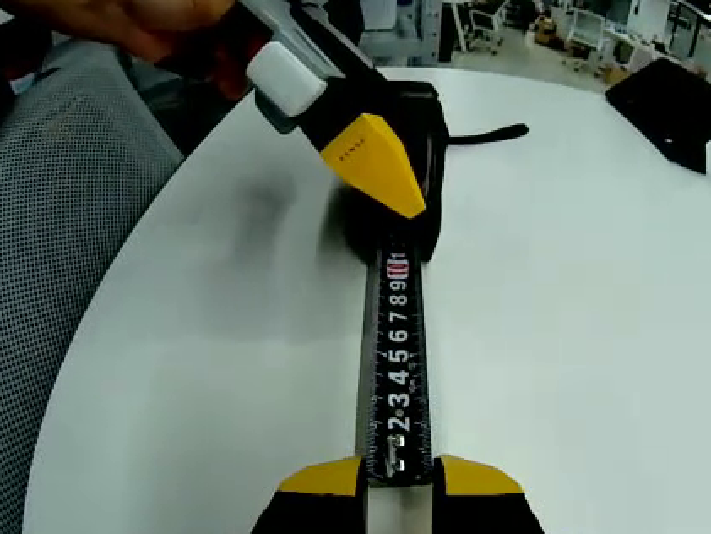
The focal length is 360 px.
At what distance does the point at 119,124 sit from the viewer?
0.825ft

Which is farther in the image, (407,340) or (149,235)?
(149,235)

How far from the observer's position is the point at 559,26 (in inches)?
117.18

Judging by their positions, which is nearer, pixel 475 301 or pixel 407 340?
pixel 407 340

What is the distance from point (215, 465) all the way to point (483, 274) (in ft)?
0.535

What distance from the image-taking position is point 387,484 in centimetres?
10.6

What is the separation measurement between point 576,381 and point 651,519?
0.081m

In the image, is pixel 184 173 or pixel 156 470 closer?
pixel 156 470

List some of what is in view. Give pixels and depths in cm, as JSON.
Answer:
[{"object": "flat numbered blade", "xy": [397, 384], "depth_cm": 12.8}]

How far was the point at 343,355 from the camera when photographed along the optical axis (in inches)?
6.23

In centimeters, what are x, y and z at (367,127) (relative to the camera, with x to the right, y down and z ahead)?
(0.4, -6.0, 14.7)

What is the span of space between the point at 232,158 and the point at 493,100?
304mm

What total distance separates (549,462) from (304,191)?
221mm

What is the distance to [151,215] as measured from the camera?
9.72 inches

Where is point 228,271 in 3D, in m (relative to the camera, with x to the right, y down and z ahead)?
(-0.074, 0.002, 0.199)

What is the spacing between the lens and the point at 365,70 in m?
0.210

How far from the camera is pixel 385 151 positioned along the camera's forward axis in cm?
15.1

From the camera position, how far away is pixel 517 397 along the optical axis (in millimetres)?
137
